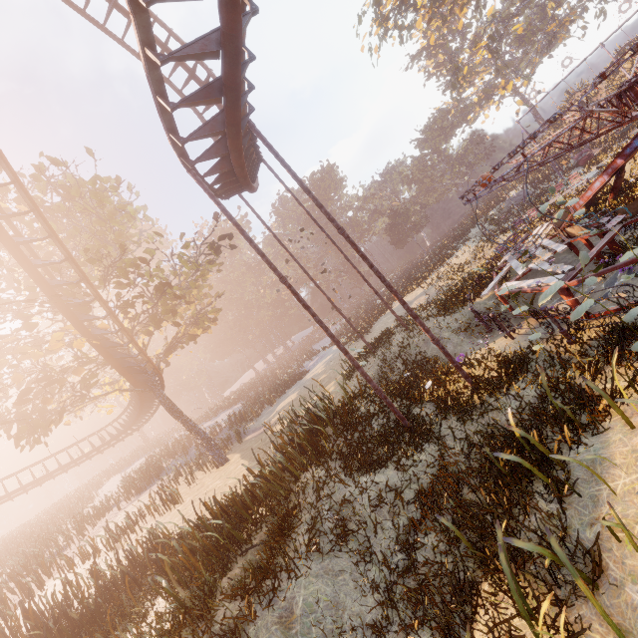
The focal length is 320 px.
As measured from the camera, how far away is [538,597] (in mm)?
3680

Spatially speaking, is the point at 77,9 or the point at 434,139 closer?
the point at 77,9

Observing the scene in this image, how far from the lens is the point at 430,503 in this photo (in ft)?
19.8

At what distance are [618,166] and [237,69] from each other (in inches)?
490

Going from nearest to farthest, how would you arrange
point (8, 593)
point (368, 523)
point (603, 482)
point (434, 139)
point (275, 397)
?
point (603, 482)
point (368, 523)
point (8, 593)
point (275, 397)
point (434, 139)

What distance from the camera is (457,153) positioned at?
217 feet

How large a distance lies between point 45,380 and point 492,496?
16.9 m

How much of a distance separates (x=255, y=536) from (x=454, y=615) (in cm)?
547

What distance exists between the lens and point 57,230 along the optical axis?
618 inches

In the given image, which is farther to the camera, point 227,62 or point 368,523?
point 368,523

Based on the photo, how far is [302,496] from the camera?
7727 mm

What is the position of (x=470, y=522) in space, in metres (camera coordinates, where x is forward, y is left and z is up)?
(5.10, -2.41, -3.26)

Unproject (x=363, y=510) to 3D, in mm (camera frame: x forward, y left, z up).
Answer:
(6672, -928, -4014)

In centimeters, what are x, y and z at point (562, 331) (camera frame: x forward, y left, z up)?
(754, -576, -29)

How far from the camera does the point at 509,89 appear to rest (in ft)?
117

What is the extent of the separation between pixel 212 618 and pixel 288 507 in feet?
7.75

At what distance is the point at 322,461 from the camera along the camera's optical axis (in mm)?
8766

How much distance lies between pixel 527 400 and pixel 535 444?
2.17 m

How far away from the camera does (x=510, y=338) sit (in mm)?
9562

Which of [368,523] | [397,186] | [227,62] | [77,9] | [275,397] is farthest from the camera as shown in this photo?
[397,186]

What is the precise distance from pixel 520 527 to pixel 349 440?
5.04 meters

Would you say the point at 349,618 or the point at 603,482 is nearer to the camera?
the point at 603,482

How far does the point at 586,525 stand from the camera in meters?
4.14
